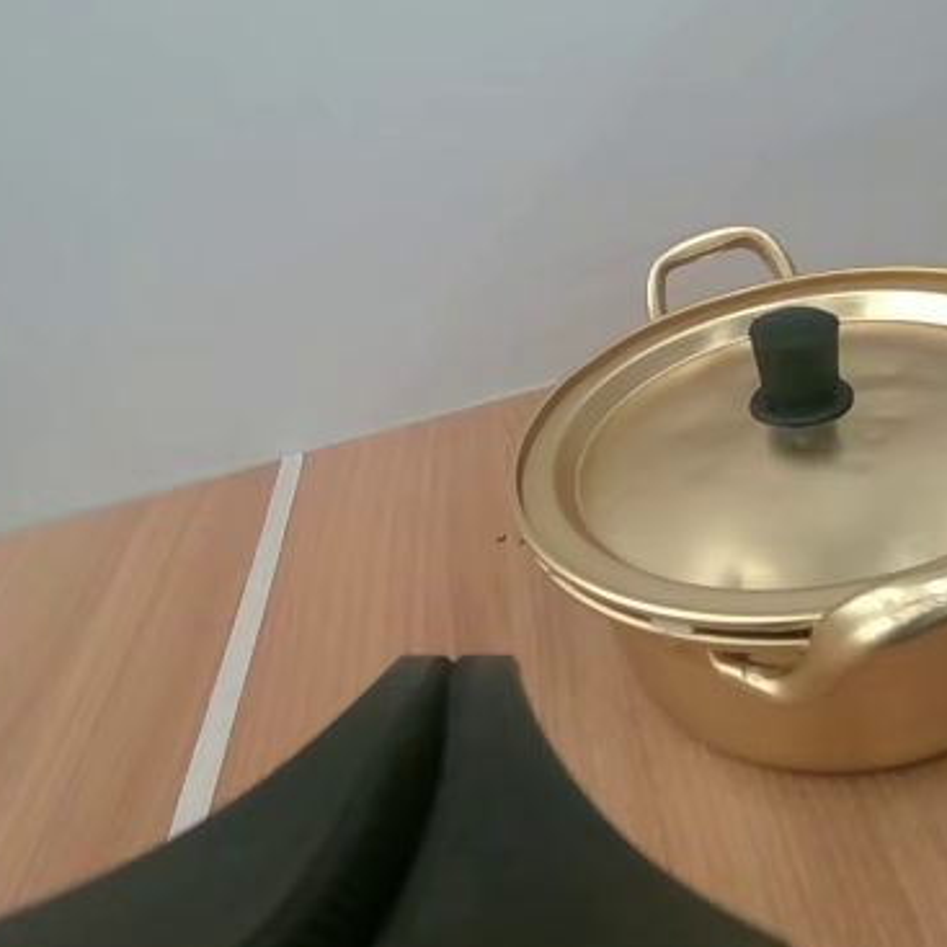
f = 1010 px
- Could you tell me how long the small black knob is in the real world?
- ~3.2 cm
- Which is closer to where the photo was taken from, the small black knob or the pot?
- the pot
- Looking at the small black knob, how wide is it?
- ~2.0 cm
